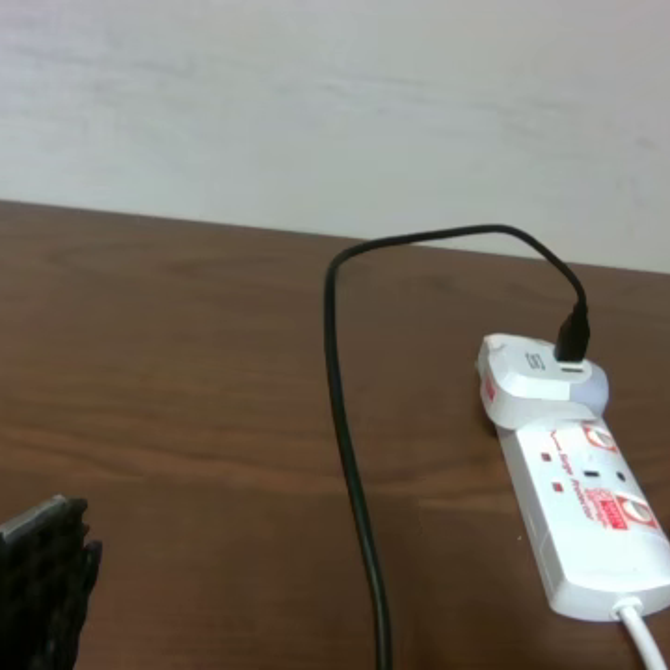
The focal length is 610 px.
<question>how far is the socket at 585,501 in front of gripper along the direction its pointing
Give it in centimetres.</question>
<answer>16.6 cm ahead.</answer>
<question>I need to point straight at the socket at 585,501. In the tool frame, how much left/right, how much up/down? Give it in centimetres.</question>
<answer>It's 10.5 cm right and 13.0 cm down.</answer>
